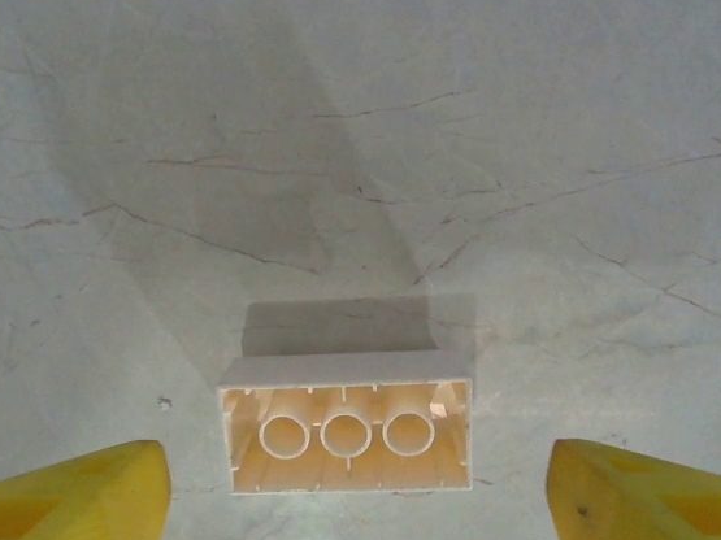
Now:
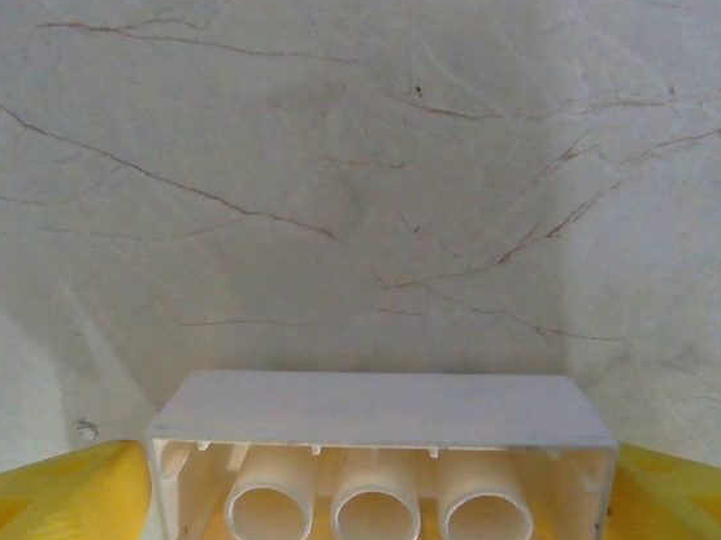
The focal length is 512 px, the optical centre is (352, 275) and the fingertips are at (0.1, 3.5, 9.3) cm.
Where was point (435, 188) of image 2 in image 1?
[373, 243]
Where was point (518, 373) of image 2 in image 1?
[432, 350]
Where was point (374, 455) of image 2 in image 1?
[343, 393]
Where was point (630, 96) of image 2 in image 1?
[477, 188]
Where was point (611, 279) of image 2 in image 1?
[479, 290]
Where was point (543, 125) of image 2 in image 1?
[431, 205]
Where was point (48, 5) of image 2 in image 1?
[150, 151]
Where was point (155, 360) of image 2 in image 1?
[208, 354]
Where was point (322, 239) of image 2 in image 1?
[309, 275]
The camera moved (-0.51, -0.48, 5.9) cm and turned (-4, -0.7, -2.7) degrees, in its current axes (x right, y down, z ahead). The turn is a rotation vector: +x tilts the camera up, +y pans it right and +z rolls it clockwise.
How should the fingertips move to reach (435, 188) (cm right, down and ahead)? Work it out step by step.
Match in image 1: (373, 243)
Lens distortion: small
With the camera's turn undone = (373, 243) rotated by (4, 0.7, 2.7) degrees = (382, 208)
Shift in x = 382 - 435 = -53 px
Pixels from centre = 382 - 352 = 30 px
Depth = (focal length × move right - pixels from centre × move ahead) / shift = (512 × (-0.51) - 30 × 5.9) / (-53) = (-261.12 - 177) / (-53) = -438.12 / (-53) = 8.3 cm
Right of the camera = (x - centre x) × depth / focal length = (435 - 352) × 8.3 / 512 = 1.3 cm
Down from the camera = (y - centre y) × depth / focal length = (188 - 275) × 8.3 / 512 = -1.4 cm
Offset = (right, down, depth) - fingertips = (1.3, -1.4, 8.3) - (0.1, 3.5, 9.3) = (1.2, -4.9, -1.0) cm
Between the fingers? no
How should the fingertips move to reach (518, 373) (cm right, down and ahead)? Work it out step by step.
Match in image 1: (432, 350)
Lens distortion: small
With the camera's turn undone = (432, 350) rotated by (4, 0.7, 2.7) degrees = (435, 318)
Shift in x = 435 - 518 = -83 px
Pixels from centre = 435 - 352 = 83 px
Depth = (focal length × move right - pixels from centre × move ahead) / shift = (512 × (-0.51) - 83 × 5.9) / (-83) = (-261.12 - 489.7) / (-83) = -750.82 / (-83) = 9.0 cm
Right of the camera = (x - centre x) × depth / focal length = (518 - 352) × 9.0 / 512 = 2.9 cm
Down from the camera = (y - centre y) × depth / focal length = (373 - 275) × 9.0 / 512 = 1.7 cm
Offset = (right, down, depth) - fingertips = (2.9, 1.7, 9.0) - (0.1, 3.5, 9.3) = (2.8, -1.8, -0.3) cm
Between the fingers? maybe
